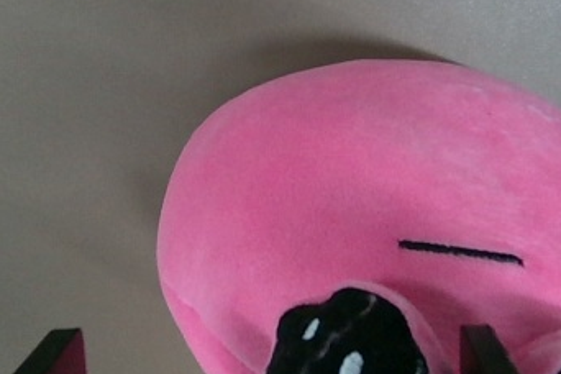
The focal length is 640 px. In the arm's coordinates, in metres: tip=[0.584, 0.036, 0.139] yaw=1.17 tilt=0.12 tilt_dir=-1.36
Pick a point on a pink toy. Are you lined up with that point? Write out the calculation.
Pink toy: at (427, 187)
Where the gripper would land: (273, 338)
Offset right in the picture ≈ 0.042 m
Offset up in the picture ≈ 0.026 m
Picture right, in the arm's axes = (cos(yaw), sin(yaw)) = (cos(1.17), sin(1.17)) = (0.390, 0.921)
Picture up, in the arm's axes = (-sin(yaw), cos(yaw)) = (-0.921, 0.390)
Move = offset right × picture right + offset up × picture up = 0.042 × (0.390, 0.921) + 0.026 × (-0.921, 0.390) = (-0.008, 0.049) m
Goal = tip + move = (0.584, 0.036) + (-0.008, 0.049) = (0.576, 0.085) m
Distance to move = √((-0.008)² + 0.049²) = 0.050 m
Lined up (within 0.02 m)? 0.050 ≥ 0.02, so no
